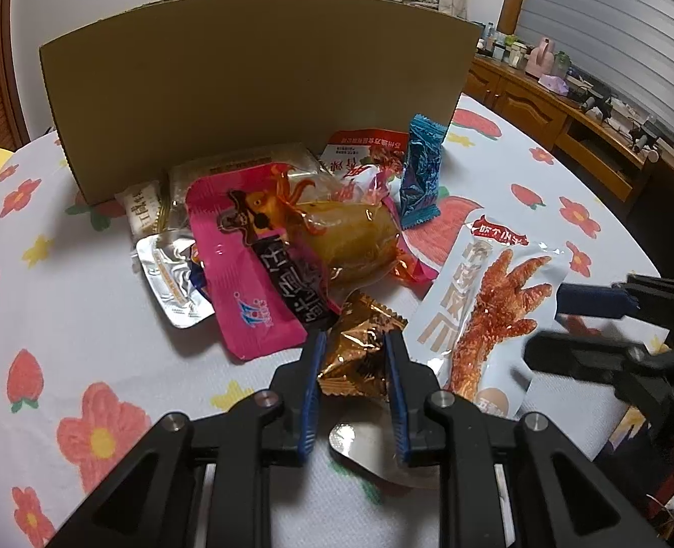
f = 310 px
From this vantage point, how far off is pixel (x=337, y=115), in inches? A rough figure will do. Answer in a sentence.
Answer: The image puts pixel (x=337, y=115) at a depth of 8 inches.
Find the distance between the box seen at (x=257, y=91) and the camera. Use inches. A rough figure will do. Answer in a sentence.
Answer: From the lens, the box seen at (x=257, y=91) is about 6 inches away.
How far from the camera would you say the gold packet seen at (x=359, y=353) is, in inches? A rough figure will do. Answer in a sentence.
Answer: From where the picture was taken, the gold packet seen at (x=359, y=353) is about 4 inches away.
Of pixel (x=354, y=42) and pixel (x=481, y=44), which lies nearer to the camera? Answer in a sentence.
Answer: Of pixel (x=481, y=44) and pixel (x=354, y=42), the one nearer the lens is pixel (x=354, y=42).
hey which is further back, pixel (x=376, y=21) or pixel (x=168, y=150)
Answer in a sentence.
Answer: Of pixel (x=376, y=21) and pixel (x=168, y=150), the more distant from the viewpoint is pixel (x=168, y=150).
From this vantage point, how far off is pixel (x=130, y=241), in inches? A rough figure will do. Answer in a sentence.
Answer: The distance between the camera and pixel (x=130, y=241) comes out to 6 inches.
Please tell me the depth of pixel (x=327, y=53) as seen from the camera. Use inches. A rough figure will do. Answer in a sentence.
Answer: The distance from the camera to pixel (x=327, y=53) is 6 inches.
